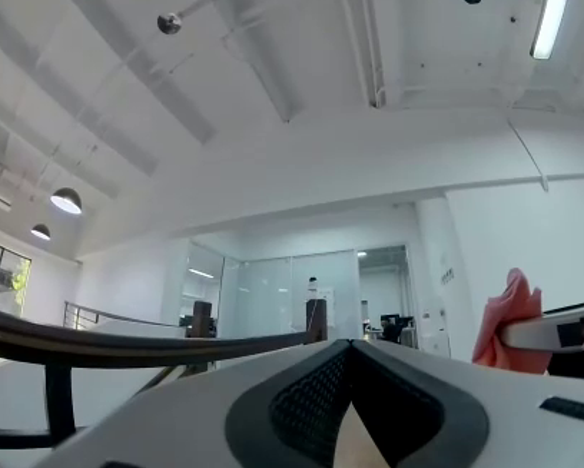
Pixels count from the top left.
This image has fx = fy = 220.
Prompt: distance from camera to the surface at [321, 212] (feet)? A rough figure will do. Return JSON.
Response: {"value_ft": 7}

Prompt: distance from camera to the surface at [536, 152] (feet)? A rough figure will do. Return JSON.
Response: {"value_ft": 4}

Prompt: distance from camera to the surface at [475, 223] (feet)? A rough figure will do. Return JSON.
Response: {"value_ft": 5}

